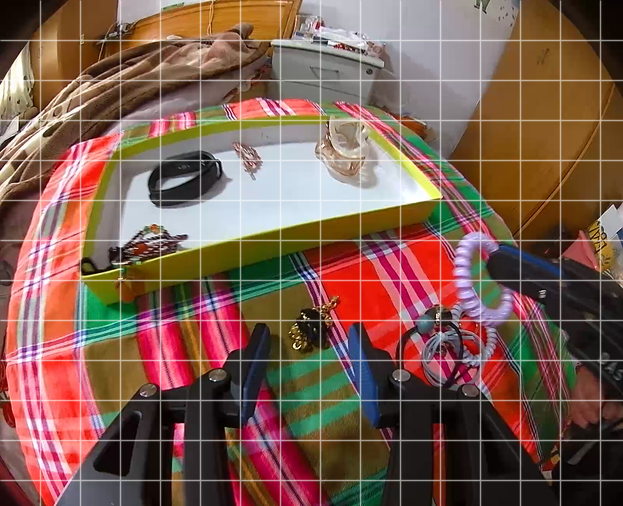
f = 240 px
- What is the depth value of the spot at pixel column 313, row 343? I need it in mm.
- 130 millimeters.
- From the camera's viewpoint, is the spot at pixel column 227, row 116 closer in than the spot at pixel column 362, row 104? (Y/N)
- Y.
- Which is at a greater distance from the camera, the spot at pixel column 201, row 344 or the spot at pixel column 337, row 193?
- The spot at pixel column 337, row 193.
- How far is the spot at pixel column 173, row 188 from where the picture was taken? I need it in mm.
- 154 millimeters.
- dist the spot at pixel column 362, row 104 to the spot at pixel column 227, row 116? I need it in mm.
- 687 millimeters.
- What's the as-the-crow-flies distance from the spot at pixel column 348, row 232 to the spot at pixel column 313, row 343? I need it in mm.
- 81 millimeters.
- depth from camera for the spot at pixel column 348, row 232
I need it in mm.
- 166 millimeters.
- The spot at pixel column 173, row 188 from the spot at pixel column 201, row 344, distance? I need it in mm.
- 117 millimeters.
